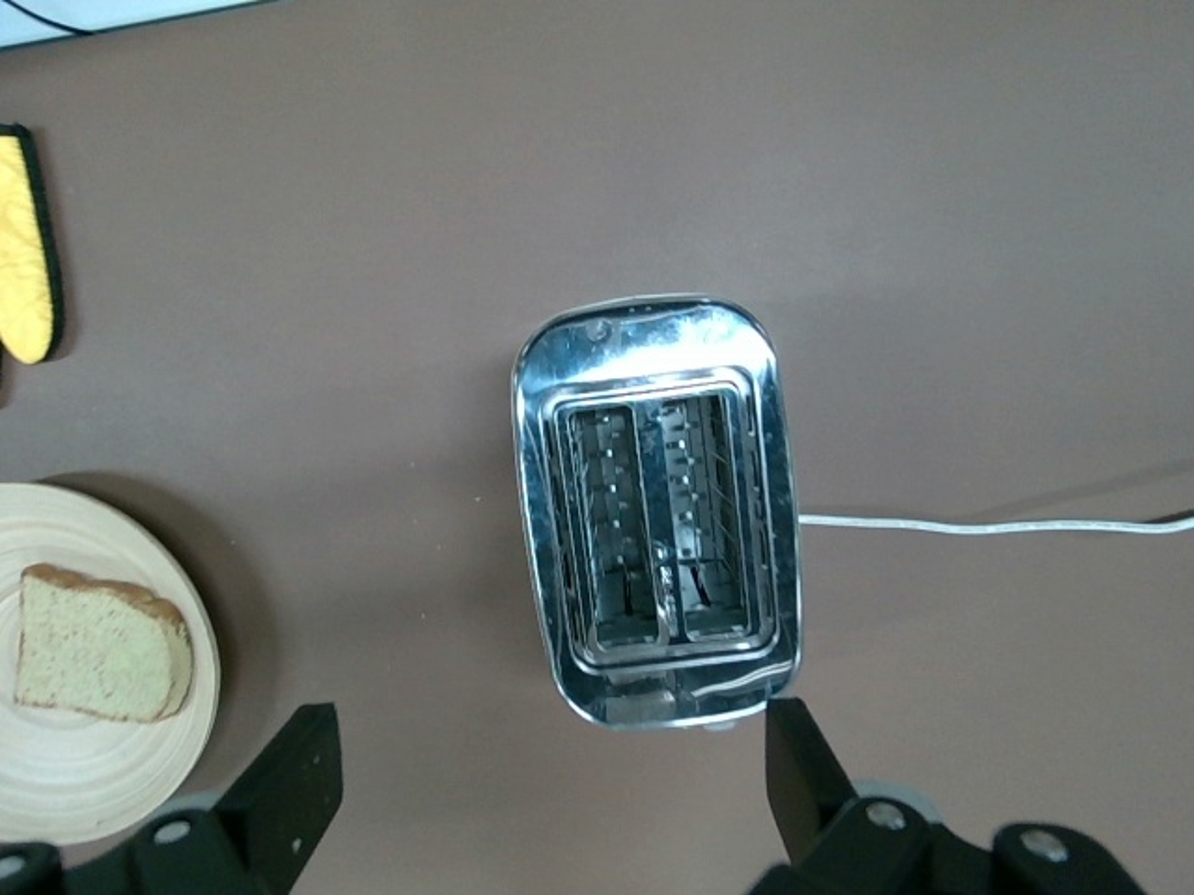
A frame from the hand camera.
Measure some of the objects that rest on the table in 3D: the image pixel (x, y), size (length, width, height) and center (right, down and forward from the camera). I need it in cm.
- silver toaster: [657, 487], [24.3, 15.0, 18.5], [3.8, 3.1, 49.5] cm

